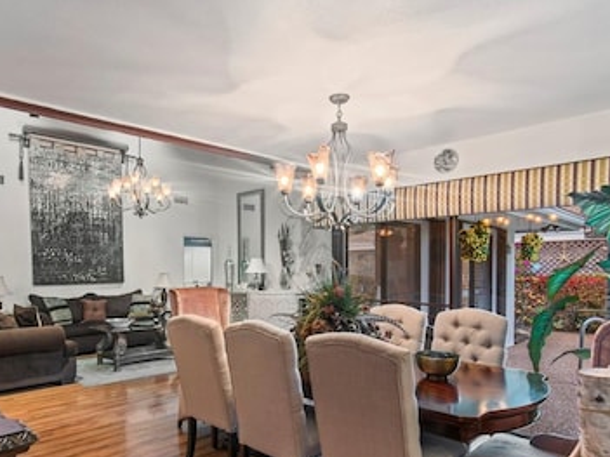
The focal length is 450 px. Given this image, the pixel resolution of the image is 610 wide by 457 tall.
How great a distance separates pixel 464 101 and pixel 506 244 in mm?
4301

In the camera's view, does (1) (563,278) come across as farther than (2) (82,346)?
No

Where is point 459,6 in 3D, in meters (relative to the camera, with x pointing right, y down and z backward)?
(0.69, -1.02, -2.30)

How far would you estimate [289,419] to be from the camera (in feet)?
7.16

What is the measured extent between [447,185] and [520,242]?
416 centimetres

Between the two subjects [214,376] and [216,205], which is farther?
[216,205]

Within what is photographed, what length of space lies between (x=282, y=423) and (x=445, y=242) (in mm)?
3267

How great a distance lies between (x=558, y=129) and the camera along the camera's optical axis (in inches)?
164

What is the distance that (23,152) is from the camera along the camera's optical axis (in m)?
7.02

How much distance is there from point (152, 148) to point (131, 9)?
6.92 meters

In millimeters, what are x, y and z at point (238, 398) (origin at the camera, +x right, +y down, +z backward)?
(-382, 968, -2409)

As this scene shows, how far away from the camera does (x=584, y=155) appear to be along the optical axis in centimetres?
403

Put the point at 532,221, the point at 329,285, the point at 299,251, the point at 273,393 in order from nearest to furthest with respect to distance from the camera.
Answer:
the point at 273,393
the point at 329,285
the point at 532,221
the point at 299,251

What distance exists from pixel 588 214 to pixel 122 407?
4.02 m

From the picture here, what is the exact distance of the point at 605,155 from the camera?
3.93 m

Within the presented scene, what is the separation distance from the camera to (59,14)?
2.13m

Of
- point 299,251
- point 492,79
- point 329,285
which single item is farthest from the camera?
point 299,251

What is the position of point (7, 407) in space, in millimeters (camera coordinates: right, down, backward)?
(-2867, 1725, -3826)

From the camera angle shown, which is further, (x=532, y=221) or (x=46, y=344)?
(x=532, y=221)

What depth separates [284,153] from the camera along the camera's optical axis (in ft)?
16.3

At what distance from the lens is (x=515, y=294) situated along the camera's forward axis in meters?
7.68

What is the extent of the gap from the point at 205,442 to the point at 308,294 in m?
1.57

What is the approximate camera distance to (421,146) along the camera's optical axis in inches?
194
